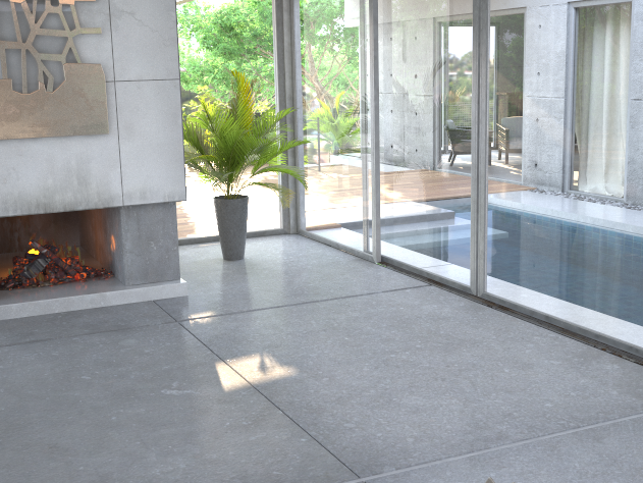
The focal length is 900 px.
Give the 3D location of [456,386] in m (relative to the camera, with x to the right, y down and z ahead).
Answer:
(0.75, 0.81, 5.06)

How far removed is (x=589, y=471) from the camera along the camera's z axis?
13.1 ft

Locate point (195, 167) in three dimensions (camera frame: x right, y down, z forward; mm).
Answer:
(-1207, -704, 8614)

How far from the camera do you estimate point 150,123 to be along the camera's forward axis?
272 inches

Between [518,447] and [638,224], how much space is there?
1844 mm

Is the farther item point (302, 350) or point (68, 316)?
point (68, 316)

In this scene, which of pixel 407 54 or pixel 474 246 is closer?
pixel 474 246

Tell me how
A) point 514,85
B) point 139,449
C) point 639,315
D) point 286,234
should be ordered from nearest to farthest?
point 139,449
point 639,315
point 514,85
point 286,234

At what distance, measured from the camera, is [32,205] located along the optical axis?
261 inches

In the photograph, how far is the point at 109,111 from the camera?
6.76 metres

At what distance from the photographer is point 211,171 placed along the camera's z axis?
819 cm

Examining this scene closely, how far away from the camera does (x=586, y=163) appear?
18.9 feet

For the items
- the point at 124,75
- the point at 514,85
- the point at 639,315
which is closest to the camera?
the point at 639,315

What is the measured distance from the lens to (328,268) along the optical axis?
811 centimetres

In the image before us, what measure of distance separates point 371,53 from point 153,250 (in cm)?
258

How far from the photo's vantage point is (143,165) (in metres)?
6.93

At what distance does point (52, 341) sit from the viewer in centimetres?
608

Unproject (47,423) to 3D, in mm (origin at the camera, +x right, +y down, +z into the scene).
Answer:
(-1426, 946, 4657)

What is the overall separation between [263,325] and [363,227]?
7.71 ft

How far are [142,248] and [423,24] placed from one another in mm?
2877

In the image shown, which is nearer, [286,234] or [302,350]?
[302,350]

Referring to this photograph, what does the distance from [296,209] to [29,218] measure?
2.80 m

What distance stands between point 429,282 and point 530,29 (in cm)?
228
